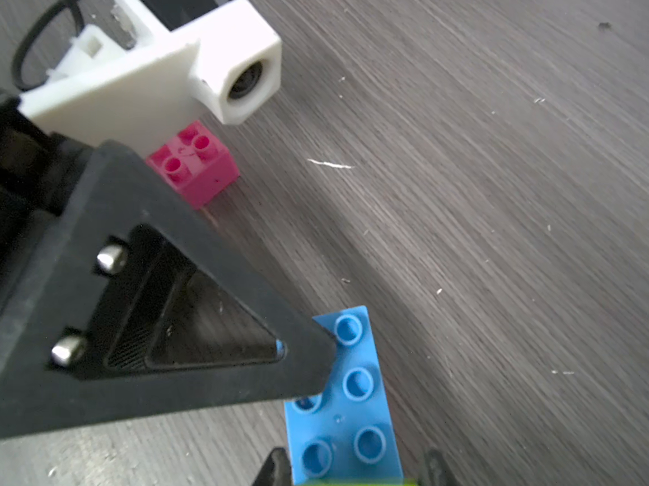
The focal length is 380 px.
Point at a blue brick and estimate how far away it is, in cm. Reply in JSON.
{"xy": [340, 435], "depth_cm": 11.0}
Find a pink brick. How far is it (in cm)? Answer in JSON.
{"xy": [195, 162], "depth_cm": 17.3}
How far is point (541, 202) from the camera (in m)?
0.18
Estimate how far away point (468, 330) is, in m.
0.16
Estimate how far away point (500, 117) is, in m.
0.20
